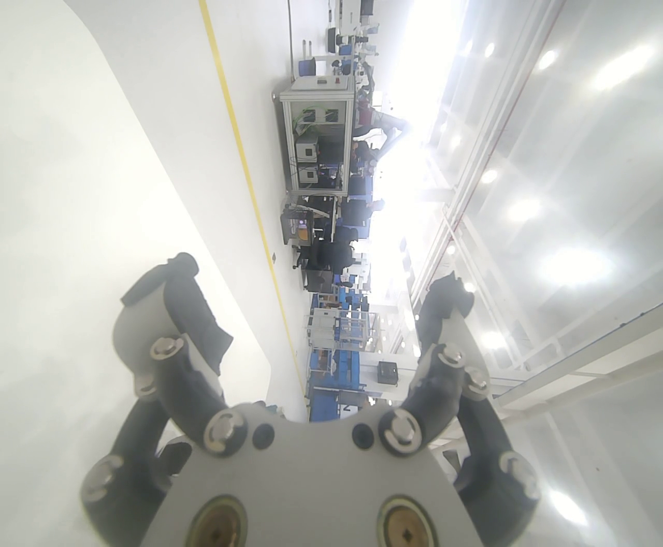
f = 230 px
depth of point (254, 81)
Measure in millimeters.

about 2053 millimeters

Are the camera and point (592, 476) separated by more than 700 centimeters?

no

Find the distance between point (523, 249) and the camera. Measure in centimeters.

about 420.5 centimeters

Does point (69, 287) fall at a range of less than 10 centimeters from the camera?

no

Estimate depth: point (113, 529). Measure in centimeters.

about 6.1 centimeters

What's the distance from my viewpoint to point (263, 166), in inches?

about 94.2 inches

